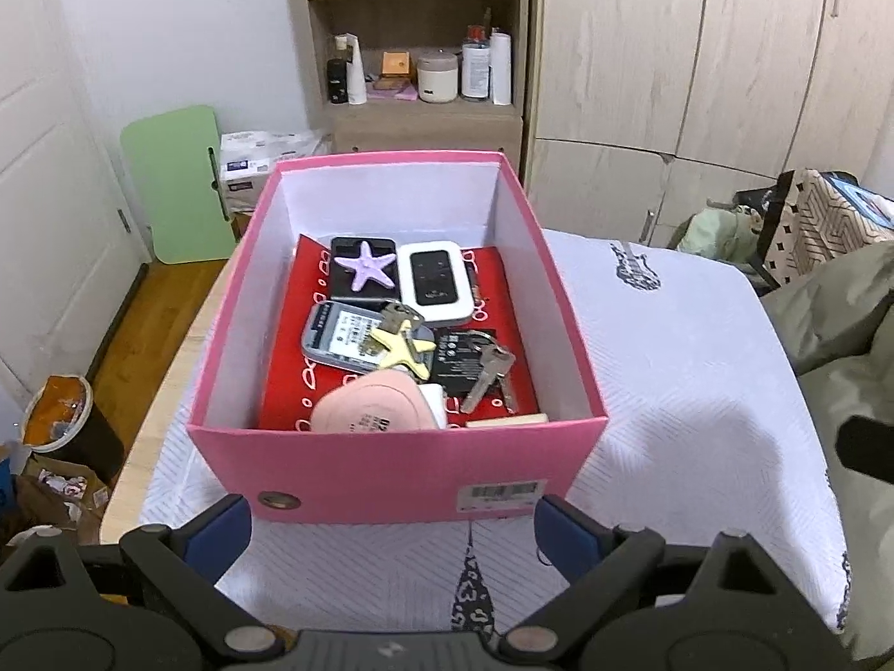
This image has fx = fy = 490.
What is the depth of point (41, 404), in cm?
91.9
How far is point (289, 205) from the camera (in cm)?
41.2
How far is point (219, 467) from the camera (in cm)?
23.7
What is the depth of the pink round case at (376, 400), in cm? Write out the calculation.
True size ≈ 6.7 cm
Opposite edges: (315, 403), (426, 399)
Size in pixels = √((426 - 315)² + (403 - 399)²) = 111 px
Distance = focal length · true size / size in pixels = 490 · 6.7 / 111 = 29.6 cm
